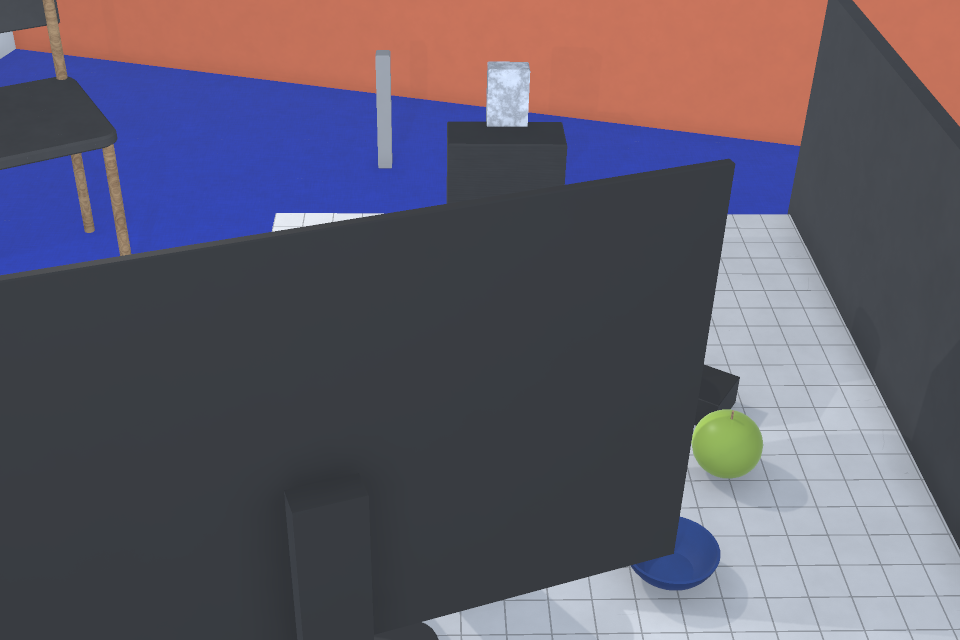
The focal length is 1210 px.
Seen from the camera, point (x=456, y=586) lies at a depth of 38.5 inches.
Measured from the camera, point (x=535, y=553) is 39.0 inches away.
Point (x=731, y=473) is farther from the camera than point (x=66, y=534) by 18.0 inches.
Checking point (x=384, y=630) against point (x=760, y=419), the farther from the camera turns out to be point (x=760, y=419).
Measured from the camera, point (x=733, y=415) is 50.0 inches away.
